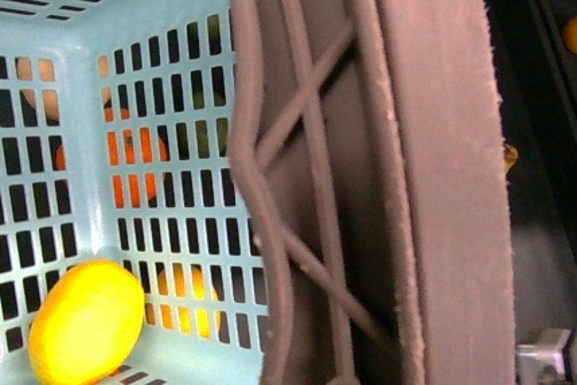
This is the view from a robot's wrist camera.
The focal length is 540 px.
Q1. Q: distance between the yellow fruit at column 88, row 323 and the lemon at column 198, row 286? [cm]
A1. 7 cm

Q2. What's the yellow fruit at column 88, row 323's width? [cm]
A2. 7 cm

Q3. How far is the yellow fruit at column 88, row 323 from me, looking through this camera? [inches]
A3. 12 in

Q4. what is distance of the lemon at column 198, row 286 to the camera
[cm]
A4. 33 cm

